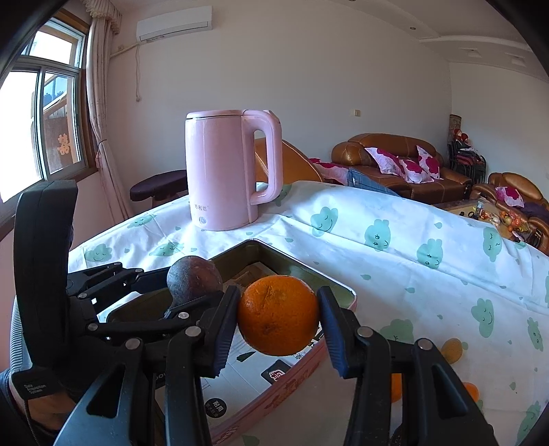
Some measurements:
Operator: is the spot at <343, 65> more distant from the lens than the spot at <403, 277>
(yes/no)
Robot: yes
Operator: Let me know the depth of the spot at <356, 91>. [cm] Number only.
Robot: 204
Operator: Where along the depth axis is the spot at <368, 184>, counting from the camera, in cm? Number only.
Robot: 127
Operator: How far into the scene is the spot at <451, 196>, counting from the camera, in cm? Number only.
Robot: 194
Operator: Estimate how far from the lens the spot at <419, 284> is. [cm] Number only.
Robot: 22
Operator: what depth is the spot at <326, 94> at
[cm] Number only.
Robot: 200
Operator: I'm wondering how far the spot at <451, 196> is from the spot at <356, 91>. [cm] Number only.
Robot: 179
